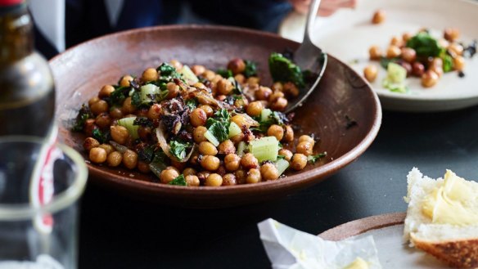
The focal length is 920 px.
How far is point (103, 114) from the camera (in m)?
0.64
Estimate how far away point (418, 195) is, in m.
0.56
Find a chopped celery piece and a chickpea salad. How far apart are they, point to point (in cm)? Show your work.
Chopped celery piece: at (264, 149), depth: about 60.5 cm
Chickpea salad: at (200, 124), depth: about 60.4 cm
Difference across the image: about 4.5 cm
Depth difference = 60.5 - 60.4 = 0.1 cm
Distance = sqrt(difference across the image^2 + depth difference^2) = sqrt(4.5^2 + 0.1^2) = 4.5 cm
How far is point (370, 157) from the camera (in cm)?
66.1
